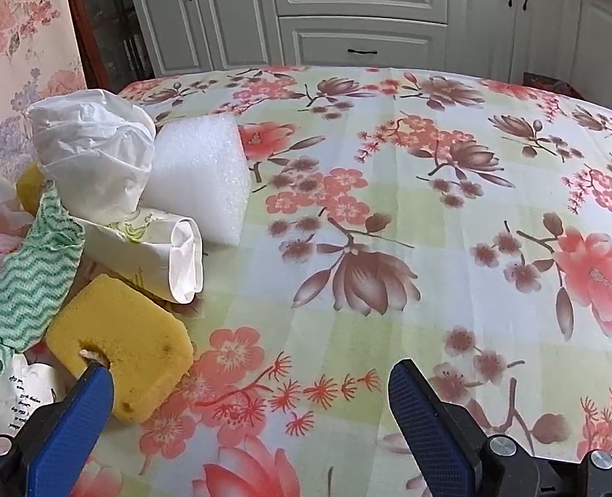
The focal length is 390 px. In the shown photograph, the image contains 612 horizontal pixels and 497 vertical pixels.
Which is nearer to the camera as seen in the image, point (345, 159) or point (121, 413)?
point (121, 413)

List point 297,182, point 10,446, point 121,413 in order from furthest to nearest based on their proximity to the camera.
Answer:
point 297,182, point 121,413, point 10,446

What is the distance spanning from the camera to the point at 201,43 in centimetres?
167.3

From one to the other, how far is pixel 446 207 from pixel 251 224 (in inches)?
5.23

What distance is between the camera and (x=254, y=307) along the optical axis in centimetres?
20.5

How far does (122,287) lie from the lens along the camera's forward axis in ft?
0.576

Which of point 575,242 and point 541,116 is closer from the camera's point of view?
point 575,242

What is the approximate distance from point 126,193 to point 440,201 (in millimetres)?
199

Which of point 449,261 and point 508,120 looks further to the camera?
point 508,120

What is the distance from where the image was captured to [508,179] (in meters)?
0.271

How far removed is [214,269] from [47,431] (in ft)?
0.530

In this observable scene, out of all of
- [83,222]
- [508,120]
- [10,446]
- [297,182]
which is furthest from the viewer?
[508,120]

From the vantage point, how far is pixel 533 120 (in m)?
0.341

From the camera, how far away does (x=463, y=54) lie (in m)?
1.394

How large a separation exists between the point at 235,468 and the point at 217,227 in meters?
0.136

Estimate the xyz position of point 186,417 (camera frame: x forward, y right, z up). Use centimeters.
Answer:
(16.3, -5.5, -8.0)

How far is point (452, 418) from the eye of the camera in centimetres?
8.5

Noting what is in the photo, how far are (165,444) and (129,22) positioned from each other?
7.858ft

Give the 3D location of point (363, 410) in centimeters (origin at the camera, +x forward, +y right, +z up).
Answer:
(16.2, 2.8, -7.2)

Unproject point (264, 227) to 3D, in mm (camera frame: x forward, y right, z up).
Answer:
(247, -26, 13)

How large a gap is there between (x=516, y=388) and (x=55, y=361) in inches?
9.18

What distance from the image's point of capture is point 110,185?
173mm

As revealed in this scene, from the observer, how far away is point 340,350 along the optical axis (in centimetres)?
18.4
